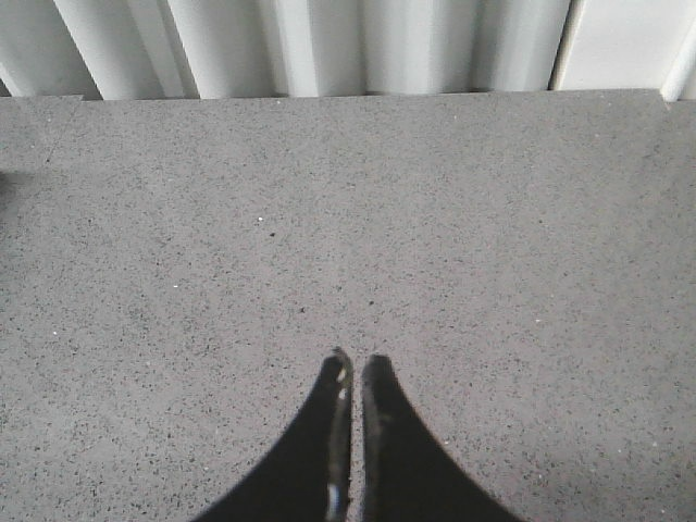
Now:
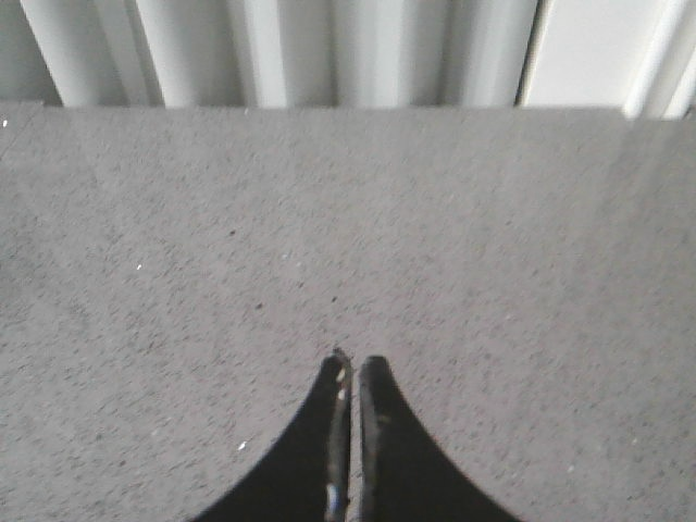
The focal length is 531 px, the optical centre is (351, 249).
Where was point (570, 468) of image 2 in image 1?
[592, 469]
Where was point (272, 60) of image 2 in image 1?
[304, 51]
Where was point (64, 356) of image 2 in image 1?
[130, 359]
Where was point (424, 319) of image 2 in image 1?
[457, 322]
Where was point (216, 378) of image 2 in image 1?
[267, 381]
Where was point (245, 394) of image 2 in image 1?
[294, 396]
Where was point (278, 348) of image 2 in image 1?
[322, 352]
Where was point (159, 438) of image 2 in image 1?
[220, 438]
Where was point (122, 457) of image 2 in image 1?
[191, 454]
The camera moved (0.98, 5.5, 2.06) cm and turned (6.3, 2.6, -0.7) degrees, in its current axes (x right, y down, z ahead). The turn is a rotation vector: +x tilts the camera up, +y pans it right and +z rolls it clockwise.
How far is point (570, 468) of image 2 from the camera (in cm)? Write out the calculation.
Same point in image 1: (592, 469)
Lens distortion: small
With the camera's turn undone = (592, 469) rotated by (-6.3, -2.6, 0.7) degrees = (572, 539)
Disparity in y = 539 - 468 = 71 px
Pixels from centre = 539 - 249 = 290 px
Depth = (focal length * move down - pixels from centre * move ahead) / disparity = (531 * 5.5 - 290 * 2.06) / 71 = (2920.5 - 597.4) / 71 = 2323.1 / 71 = 32.7 cm
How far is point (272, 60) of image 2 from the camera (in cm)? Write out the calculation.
Same point in image 1: (304, 51)
Lens distortion: small
With the camera's turn undone = (304, 51) rotated by (-6.3, -2.6, 0.7) degrees = (284, 114)
Disparity in y = 114 - 60 = 54 px
Pixels from centre = 114 - 249 = -135 px
Depth = (focal length * move down - pixels from centre * move ahead) / disparity = (531 * 5.5 - (-135) * 2.06) / 54 = (2920.5 - (-278.1)) / 54 = 3198.6 / 54 = 59.2 cm
